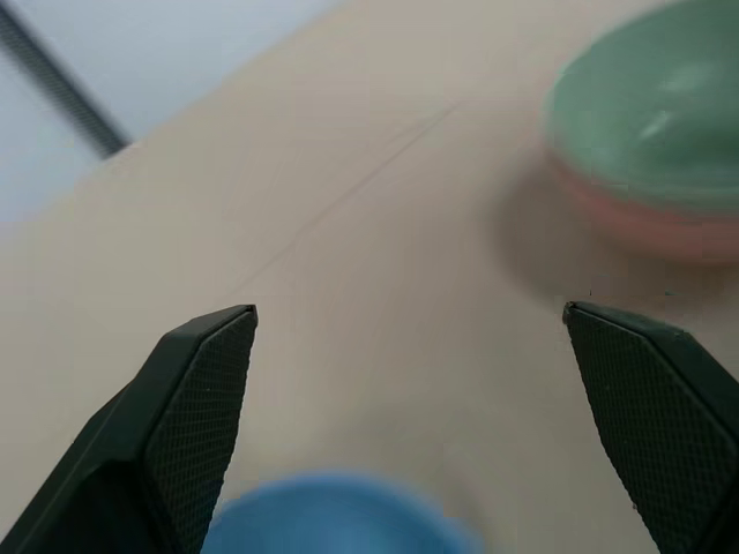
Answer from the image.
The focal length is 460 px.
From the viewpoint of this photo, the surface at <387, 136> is 35.8 centimeters away.
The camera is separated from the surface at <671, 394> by 6.7 centimeters.
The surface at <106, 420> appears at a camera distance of 6.0 centimeters.
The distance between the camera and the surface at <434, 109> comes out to 35.4 centimeters.
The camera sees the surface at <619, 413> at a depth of 8.0 centimeters.
